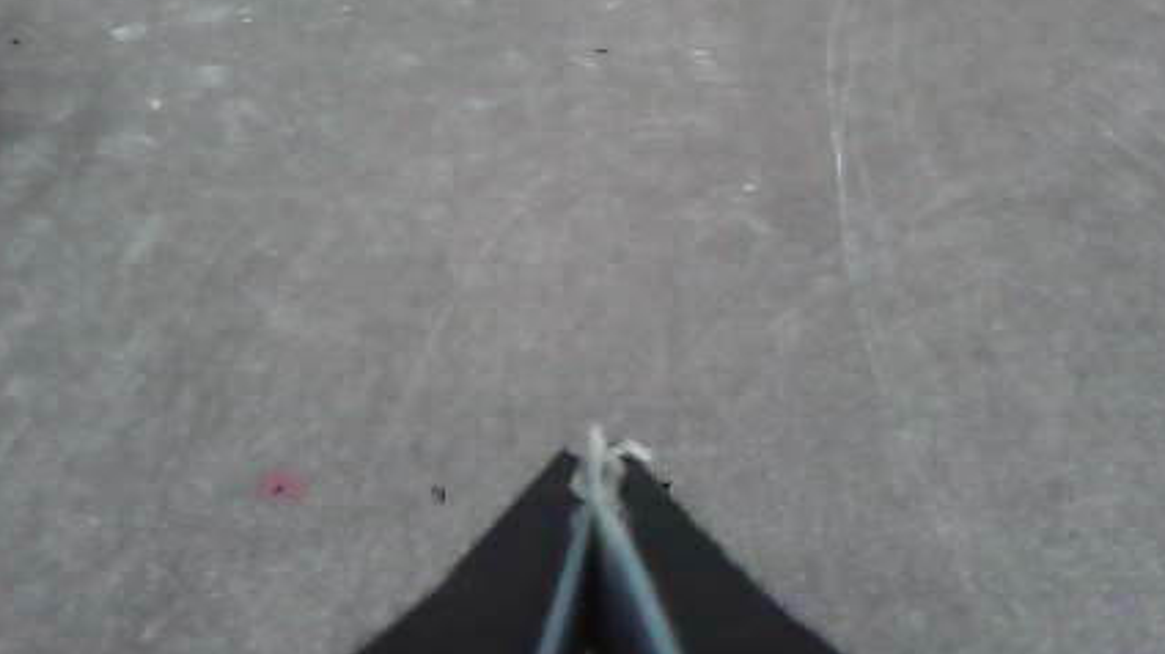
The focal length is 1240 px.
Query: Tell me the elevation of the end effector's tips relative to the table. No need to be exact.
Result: 11 cm
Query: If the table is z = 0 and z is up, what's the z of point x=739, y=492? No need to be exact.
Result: 0 cm
